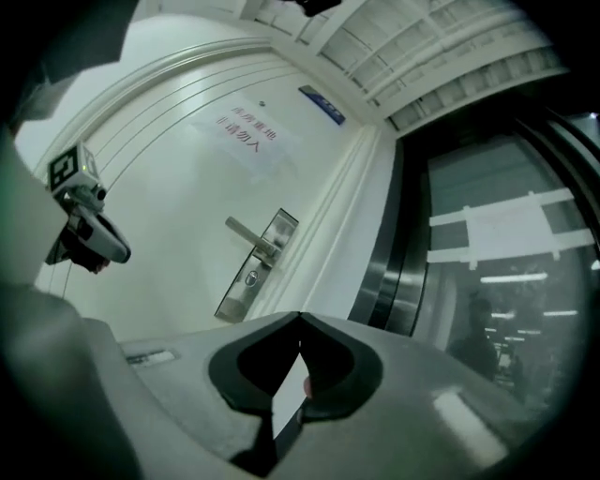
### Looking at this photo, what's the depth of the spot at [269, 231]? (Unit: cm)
I'd estimate 37.2 centimeters.

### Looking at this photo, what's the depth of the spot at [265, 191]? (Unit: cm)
I'd estimate 38.1 centimeters.

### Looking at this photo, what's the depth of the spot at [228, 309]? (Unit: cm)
I'd estimate 29.9 centimeters.

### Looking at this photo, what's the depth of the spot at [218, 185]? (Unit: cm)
I'd estimate 32.2 centimeters.

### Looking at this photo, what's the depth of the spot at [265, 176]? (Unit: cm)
I'd estimate 38.4 centimeters.

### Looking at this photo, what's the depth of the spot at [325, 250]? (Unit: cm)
I'd estimate 39.4 centimeters.

